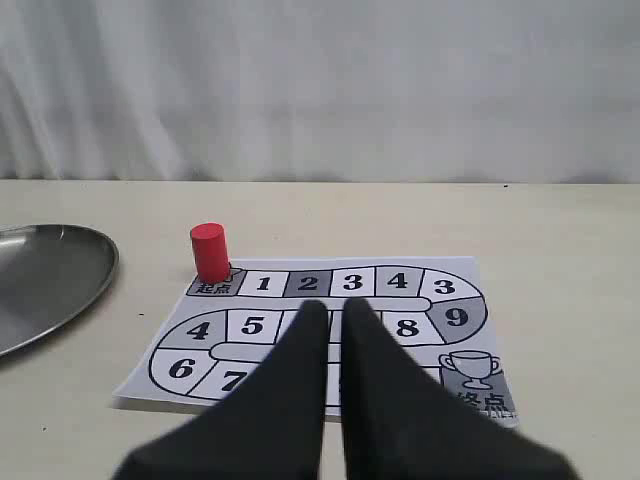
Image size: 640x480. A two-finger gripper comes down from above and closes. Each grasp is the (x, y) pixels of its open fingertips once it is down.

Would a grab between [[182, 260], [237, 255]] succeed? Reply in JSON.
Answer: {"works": true}

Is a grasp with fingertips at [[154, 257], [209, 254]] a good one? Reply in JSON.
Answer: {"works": false, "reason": "finger_hits_object"}

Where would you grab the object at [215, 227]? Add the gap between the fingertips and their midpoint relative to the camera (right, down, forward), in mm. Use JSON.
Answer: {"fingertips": [[184, 260], [237, 250]], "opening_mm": 55, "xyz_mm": [-112, 37, 514]}

